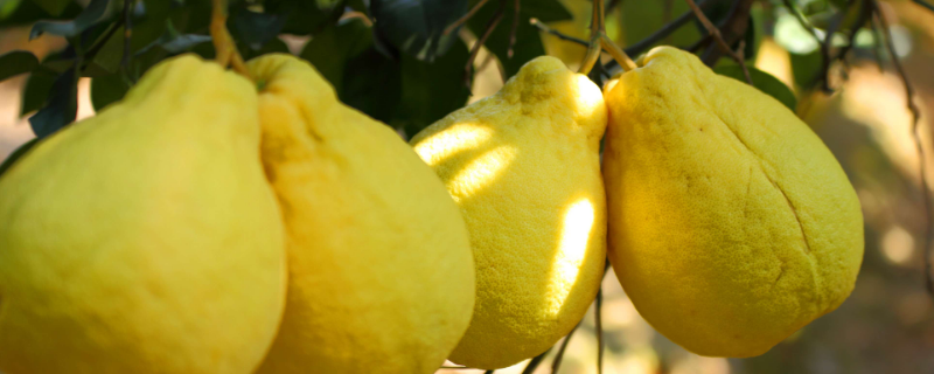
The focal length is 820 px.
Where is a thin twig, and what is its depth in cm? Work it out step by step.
Pixel: (557, 33)
Edges: (529, 21), (589, 44)
Apparent size = sqrt((589 - 529)^2 + (44 - 21)^2) = 64 px
Physical size ≈ 3.6 cm
Depth = focal length * physical size / apparent size = 820 * 3.6 / 64 = 46.1 cm
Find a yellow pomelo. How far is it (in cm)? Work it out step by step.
Pixel: (723, 209)
Edges: (641, 62), (793, 331)
Apparent size = sqrt((793 - 641)^2 + (331 - 62)^2) = 309 px
Physical size ≈ 12.8 cm
Depth = focal length * physical size / apparent size = 820 * 12.8 / 309 = 34.0 cm
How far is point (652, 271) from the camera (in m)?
0.338
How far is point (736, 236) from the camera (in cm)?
32.8
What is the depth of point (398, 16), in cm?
37.5
